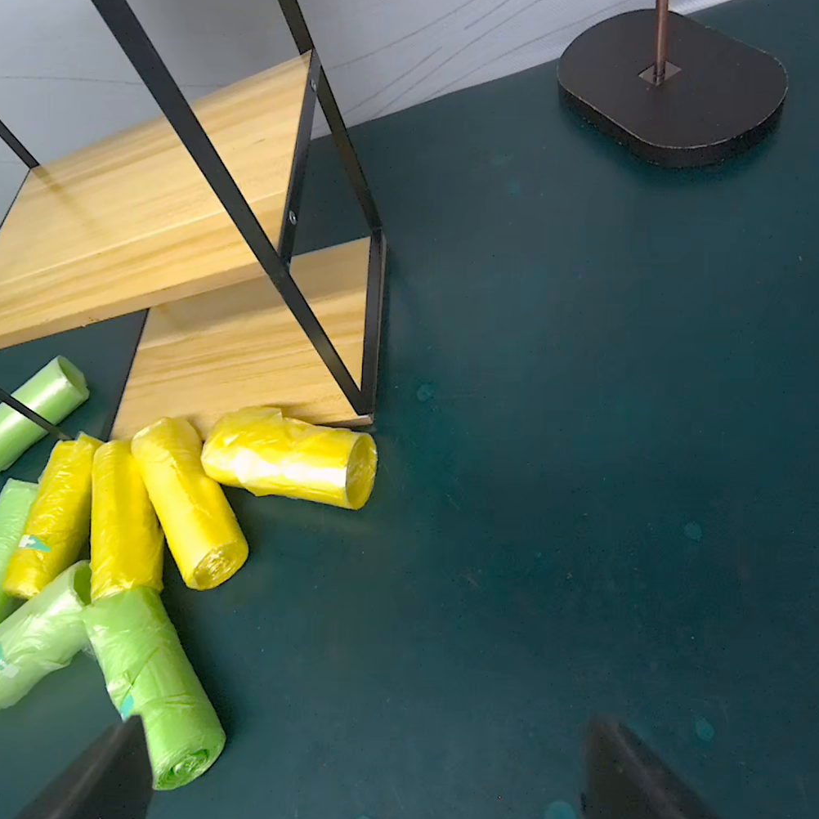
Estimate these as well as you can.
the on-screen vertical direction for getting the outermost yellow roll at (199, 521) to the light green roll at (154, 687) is down
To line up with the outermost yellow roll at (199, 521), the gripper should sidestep left.
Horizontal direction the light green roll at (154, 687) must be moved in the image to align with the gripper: right.
